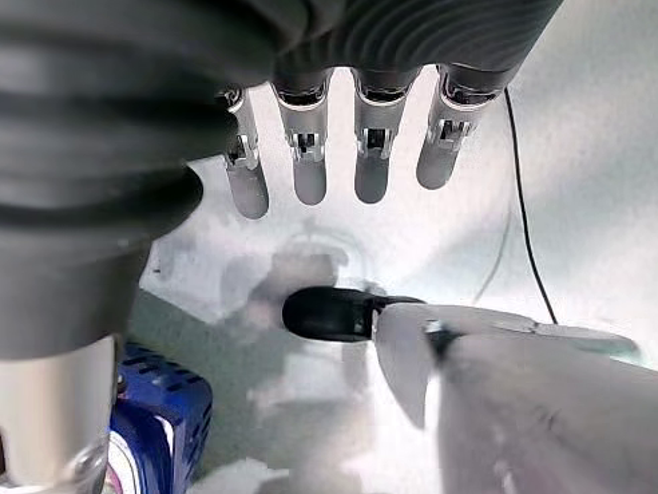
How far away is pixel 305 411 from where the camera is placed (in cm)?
52.8

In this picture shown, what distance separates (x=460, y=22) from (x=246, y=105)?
0.231 ft

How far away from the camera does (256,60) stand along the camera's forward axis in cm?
5.2

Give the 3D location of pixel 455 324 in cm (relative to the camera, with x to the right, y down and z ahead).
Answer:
(7.8, 4.8, 25.6)

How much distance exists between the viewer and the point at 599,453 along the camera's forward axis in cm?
10.1

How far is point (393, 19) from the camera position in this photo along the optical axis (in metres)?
0.07

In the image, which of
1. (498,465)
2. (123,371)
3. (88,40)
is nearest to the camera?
(88,40)

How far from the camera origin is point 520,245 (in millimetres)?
541

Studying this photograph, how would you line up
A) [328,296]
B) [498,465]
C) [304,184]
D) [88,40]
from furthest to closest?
1. [328,296]
2. [304,184]
3. [498,465]
4. [88,40]

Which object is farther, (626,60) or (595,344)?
(626,60)

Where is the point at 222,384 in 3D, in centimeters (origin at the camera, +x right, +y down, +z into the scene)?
(-13.5, 17.4, 52.0)

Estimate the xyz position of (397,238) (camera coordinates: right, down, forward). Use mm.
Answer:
(87, -10, 539)

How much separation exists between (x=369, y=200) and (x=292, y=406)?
40.4cm

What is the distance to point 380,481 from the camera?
0.53 m

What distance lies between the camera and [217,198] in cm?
53.5

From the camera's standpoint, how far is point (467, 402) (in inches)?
6.30

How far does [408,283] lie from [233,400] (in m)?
0.27

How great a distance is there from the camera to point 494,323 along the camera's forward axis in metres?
0.26

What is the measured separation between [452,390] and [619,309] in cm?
48.9

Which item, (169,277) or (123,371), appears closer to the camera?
(123,371)

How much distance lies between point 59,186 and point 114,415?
9.03 inches

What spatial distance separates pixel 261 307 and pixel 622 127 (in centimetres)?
50.5

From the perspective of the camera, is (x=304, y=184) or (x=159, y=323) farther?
(x=159, y=323)
